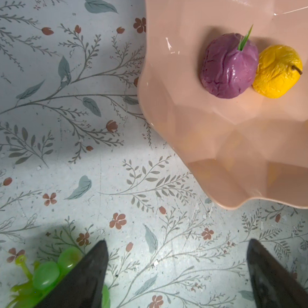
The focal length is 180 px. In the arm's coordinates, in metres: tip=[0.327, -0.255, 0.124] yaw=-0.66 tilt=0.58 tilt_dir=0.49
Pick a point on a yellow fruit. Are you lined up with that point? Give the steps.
Yellow fruit: at (276, 71)
Spot straight below the gripper: (148, 201)
Error right in the picture: about 0.125 m
Error up in the picture: about 0.129 m
Picture right, in the arm's axes = (cos(yaw), sin(yaw)) = (cos(-0.66), sin(-0.66)) = (0.790, -0.613)
Picture up, in the arm's axes = (-sin(yaw), cos(yaw)) = (0.613, 0.790)
Move = error right * picture right + error up * picture up = 0.125 * (0.790, -0.613) + 0.129 * (0.613, 0.790) = (0.178, 0.025) m
New position = tip + move = (0.327, -0.255) + (0.178, 0.025) = (0.505, -0.230) m
Length of the move = sqrt(0.178^2 + 0.025^2) = 0.180 m
Lined up (within 0.02 m)? 0.180 >= 0.02, so no
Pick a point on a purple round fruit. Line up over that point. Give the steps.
Purple round fruit: at (228, 66)
Spot straight below the gripper: (148, 201)
Error right in the picture: about 0.066 m
Error up in the picture: about 0.124 m
Picture right, in the arm's axes = (cos(yaw), sin(yaw)) = (cos(-0.66), sin(-0.66)) = (0.790, -0.613)
Picture up, in the arm's axes = (-sin(yaw), cos(yaw)) = (0.613, 0.790)
Move = error right * picture right + error up * picture up = 0.066 * (0.790, -0.613) + 0.124 * (0.613, 0.790) = (0.128, 0.058) m
New position = tip + move = (0.327, -0.255) + (0.128, 0.058) = (0.455, -0.197) m
Length of the move = sqrt(0.128^2 + 0.058^2) = 0.141 m
Already lined up (within 0.02 m)? 0.141 >= 0.02, so no
